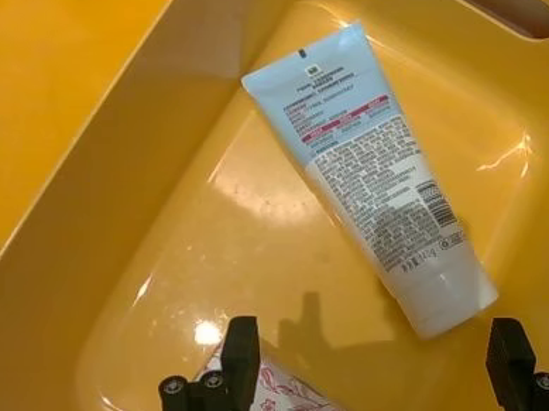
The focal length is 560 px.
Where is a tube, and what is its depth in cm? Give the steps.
Location: (325, 96)
Endpoints: (299, 49), (443, 331)
Apparent size = √((443 − 299)² + (331 − 49)²) = 317 px
Actual size ≈ 16.8 cm
Distance from the camera = focal length × actual size ÷ apparent size = 560 × 16.8 ÷ 317 = 29.7 cm
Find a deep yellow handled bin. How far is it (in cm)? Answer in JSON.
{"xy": [177, 223], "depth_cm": 31.2}
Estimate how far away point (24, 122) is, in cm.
30.9
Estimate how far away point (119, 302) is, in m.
0.303
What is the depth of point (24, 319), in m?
0.226
